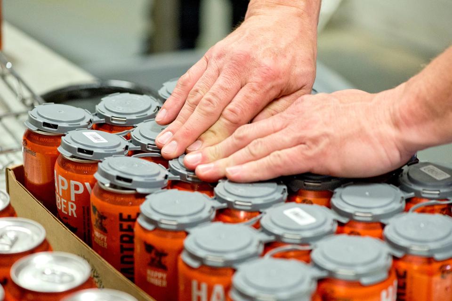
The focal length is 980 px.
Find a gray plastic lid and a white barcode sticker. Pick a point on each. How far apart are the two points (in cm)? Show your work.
Gray plastic lid: at (176, 210), depth ≈ 77.1 cm
White barcode sticker: at (299, 216), depth ≈ 77.2 cm
Difference across the image ≈ 9.7 cm
Depth difference = 77.2 − 77.1 = 0.1 cm
Total distance = √(difference across the image² + depth difference²) = √(9.7² + 0.1²) = 9.7 cm
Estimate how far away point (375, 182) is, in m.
0.842
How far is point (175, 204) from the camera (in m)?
0.782
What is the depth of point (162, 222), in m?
0.756
